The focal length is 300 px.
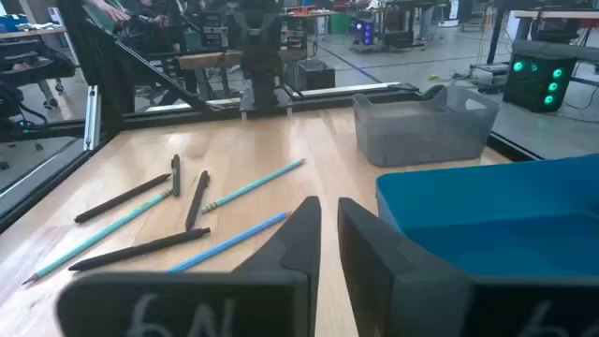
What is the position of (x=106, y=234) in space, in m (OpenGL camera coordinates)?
(-0.236, -0.082, -0.367)

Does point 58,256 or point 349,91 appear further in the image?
point 349,91

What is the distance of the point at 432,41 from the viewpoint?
5.063 m

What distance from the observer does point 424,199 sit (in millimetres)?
319

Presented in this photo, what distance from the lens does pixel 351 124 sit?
25.08 inches

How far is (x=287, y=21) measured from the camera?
557 mm

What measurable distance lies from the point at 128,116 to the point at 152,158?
24.9 centimetres

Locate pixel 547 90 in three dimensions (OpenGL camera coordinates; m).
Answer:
(2.425, 0.751, -2.948)

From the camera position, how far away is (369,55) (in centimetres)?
469.1

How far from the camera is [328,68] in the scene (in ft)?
8.578

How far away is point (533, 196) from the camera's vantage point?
0.324m

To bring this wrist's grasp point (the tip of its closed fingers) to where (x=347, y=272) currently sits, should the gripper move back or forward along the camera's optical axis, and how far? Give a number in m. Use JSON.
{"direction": "back", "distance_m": 0.017}

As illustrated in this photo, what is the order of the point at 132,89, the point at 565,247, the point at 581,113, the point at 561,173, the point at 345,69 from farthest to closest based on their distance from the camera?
the point at 345,69 → the point at 581,113 → the point at 132,89 → the point at 561,173 → the point at 565,247

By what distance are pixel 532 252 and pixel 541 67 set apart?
357.5 cm

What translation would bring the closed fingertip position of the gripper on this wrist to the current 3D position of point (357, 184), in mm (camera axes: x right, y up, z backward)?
(70, -7, -318)

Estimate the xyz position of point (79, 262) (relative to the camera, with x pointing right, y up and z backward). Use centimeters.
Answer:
(-23.2, -10.1, -31.7)

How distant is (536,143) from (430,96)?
7.679ft

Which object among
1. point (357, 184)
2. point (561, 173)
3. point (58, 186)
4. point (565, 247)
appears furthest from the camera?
point (58, 186)

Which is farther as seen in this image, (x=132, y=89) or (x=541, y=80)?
(x=541, y=80)

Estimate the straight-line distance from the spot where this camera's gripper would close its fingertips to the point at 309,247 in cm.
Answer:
4.0

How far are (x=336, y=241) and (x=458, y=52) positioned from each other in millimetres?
5279

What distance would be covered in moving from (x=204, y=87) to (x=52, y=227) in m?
1.809

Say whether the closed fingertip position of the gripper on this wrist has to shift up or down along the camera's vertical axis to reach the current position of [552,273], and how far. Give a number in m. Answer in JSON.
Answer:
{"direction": "down", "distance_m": 0.076}

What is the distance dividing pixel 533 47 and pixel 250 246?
12.883ft

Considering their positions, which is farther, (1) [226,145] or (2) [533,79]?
(2) [533,79]

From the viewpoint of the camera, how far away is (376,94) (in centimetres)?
77.1

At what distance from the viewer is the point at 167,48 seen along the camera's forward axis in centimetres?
201.4
